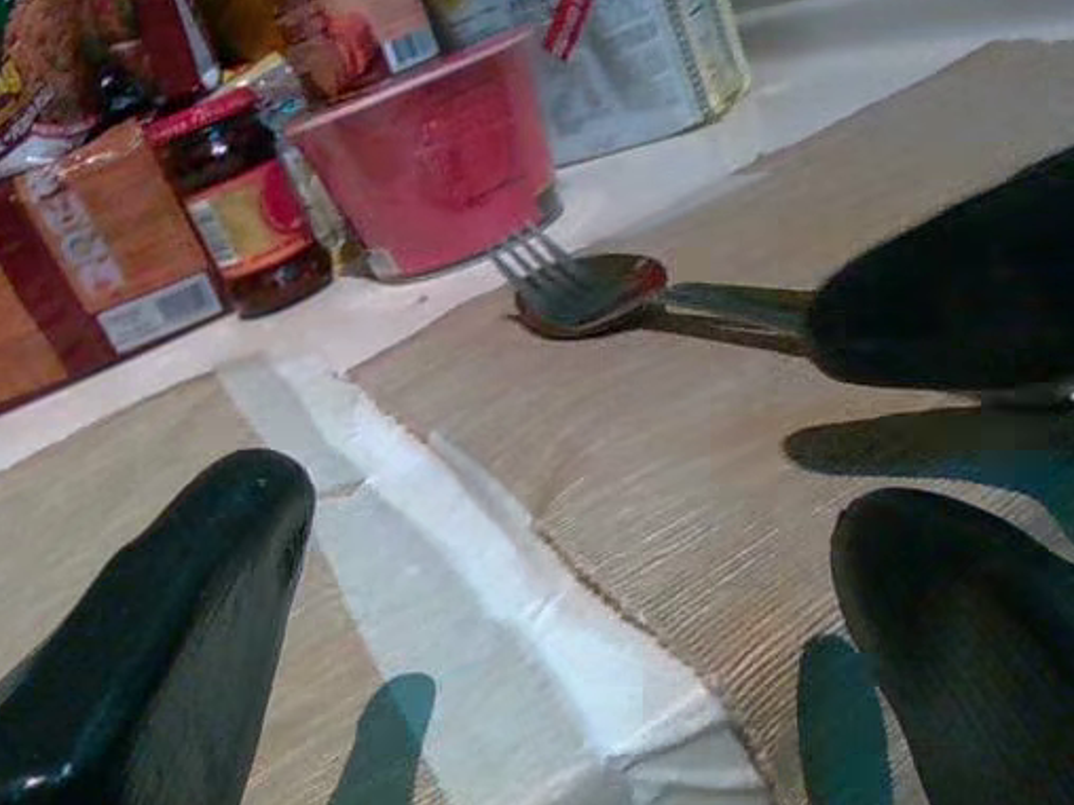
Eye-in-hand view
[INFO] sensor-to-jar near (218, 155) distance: 42.6 centimetres
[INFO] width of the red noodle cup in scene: 10.1 centimetres
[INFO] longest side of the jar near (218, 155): 10.5 centimetres
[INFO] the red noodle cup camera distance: 37.5 centimetres
